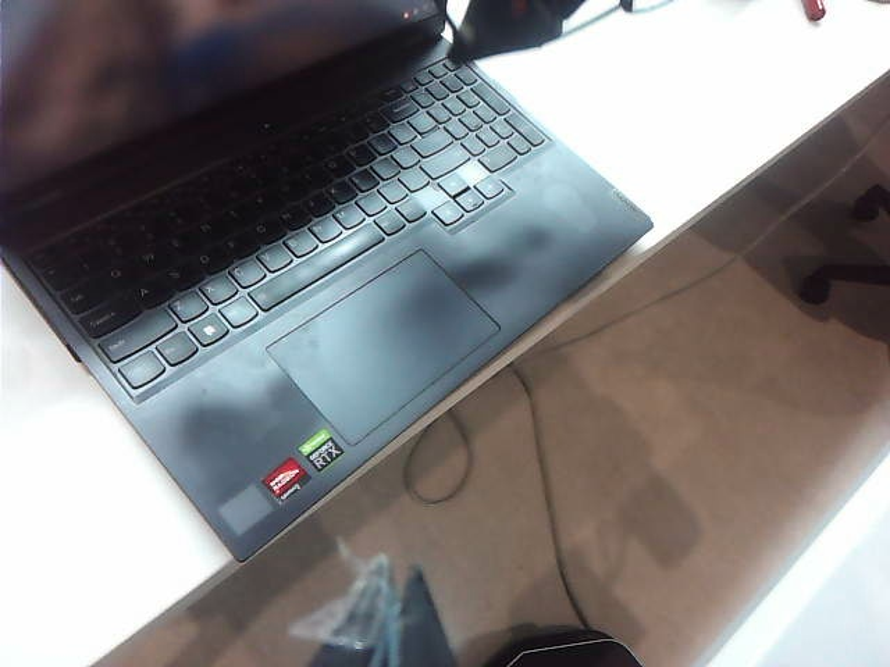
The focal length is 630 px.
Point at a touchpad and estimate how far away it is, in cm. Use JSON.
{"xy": [383, 345], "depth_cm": 37.0}
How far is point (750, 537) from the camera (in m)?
1.245
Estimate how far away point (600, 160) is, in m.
0.512
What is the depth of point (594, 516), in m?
1.203
